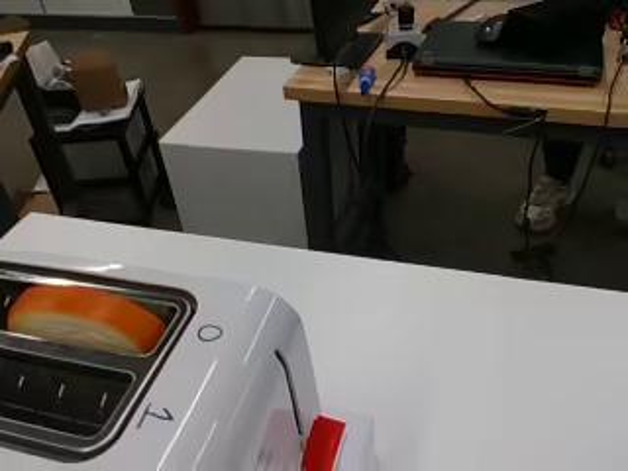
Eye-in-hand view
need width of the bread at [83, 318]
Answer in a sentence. In reality, the bread at [83, 318] is 3 centimetres wide.
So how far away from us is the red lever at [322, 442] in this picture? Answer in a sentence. The depth of the red lever at [322, 442] is 38 centimetres.
